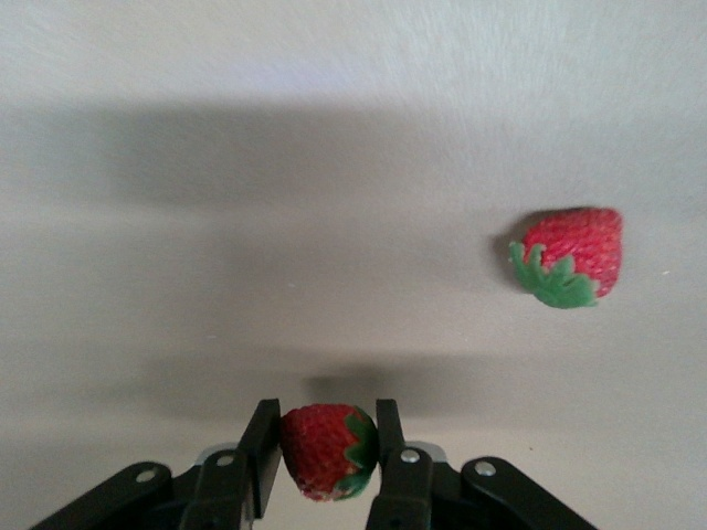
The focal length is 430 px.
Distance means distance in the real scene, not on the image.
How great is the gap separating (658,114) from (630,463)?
144 mm

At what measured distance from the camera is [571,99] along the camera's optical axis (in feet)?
0.429

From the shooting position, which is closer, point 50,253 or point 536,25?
point 536,25

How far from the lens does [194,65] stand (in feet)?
0.423

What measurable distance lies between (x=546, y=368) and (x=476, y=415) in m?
0.034

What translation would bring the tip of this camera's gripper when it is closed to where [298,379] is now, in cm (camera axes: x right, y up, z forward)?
(-1.2, 1.5, 0.6)

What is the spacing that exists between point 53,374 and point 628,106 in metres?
0.230

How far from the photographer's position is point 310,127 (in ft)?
0.443

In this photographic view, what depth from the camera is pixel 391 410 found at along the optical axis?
0.147 metres

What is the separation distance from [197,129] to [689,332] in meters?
0.191

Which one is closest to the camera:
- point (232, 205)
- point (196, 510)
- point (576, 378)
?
point (196, 510)

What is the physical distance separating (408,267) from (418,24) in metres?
0.076

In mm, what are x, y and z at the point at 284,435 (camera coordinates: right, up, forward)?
(-24, -57, 144)

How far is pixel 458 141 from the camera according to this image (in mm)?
136

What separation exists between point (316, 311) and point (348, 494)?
6.2cm

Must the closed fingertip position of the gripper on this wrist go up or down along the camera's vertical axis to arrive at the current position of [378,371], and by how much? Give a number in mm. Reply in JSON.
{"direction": "up", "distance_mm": 18}

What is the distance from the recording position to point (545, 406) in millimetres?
173

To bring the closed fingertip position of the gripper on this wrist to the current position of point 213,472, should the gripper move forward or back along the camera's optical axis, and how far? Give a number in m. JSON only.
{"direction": "back", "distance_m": 0.053}

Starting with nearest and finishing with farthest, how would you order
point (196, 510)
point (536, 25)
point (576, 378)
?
point (196, 510) → point (536, 25) → point (576, 378)

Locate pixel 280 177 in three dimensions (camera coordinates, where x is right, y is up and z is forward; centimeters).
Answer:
(-2.5, 3.0, 14.1)

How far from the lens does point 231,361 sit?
0.168 m

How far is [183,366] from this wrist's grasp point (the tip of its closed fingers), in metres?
0.061

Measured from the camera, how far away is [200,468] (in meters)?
0.120

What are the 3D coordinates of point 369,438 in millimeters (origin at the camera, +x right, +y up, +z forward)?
(4, -57, 141)

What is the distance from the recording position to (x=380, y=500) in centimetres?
9.2

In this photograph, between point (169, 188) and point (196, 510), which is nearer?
point (196, 510)

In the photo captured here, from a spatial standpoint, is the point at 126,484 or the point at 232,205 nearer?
the point at 126,484
